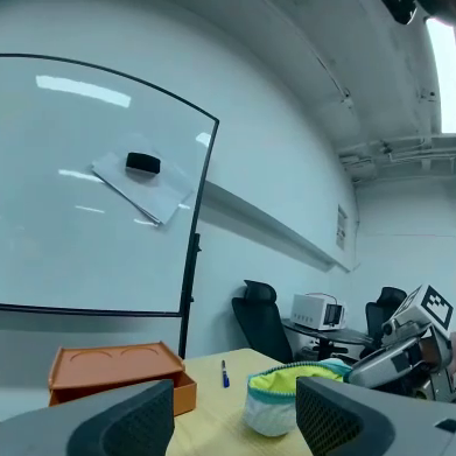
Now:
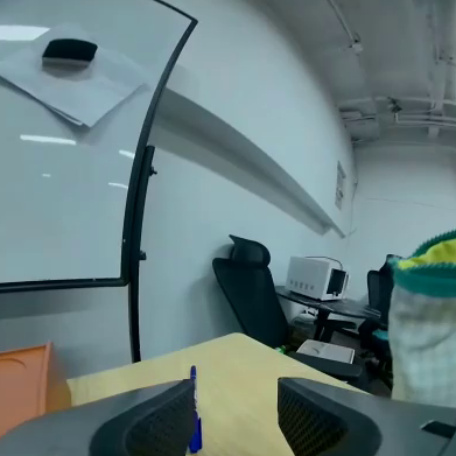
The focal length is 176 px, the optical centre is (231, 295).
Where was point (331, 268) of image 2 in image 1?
[326, 303]
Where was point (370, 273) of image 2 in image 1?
[368, 305]
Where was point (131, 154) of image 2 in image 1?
[186, 237]
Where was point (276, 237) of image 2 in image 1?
[284, 278]
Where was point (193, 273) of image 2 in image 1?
[216, 308]
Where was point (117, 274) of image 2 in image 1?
[177, 310]
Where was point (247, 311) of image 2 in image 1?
[257, 339]
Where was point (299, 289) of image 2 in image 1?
[301, 321]
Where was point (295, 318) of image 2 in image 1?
[303, 348]
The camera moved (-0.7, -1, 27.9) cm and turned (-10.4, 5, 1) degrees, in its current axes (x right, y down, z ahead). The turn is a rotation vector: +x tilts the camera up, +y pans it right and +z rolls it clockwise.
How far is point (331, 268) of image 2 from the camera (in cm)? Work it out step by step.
In image 1: (326, 303)
Lens distortion: too large to triangulate
Depth by eye ≈ 96.6 cm
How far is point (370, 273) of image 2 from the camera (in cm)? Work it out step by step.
In image 1: (368, 305)
Lens distortion: too large to triangulate
Depth by eye ≈ 134.6 cm
